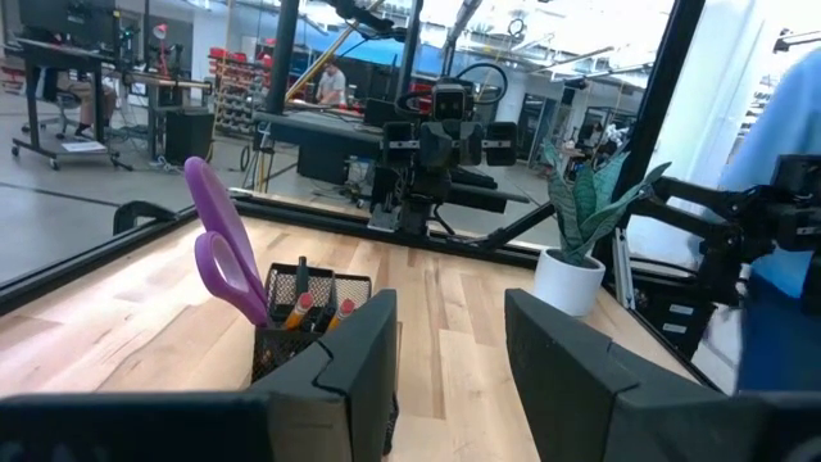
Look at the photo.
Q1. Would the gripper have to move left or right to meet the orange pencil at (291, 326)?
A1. left

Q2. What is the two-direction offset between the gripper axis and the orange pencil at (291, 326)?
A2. 9.1 cm left, 9.3 cm down

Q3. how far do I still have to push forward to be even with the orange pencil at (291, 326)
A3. approximately 13.7 cm

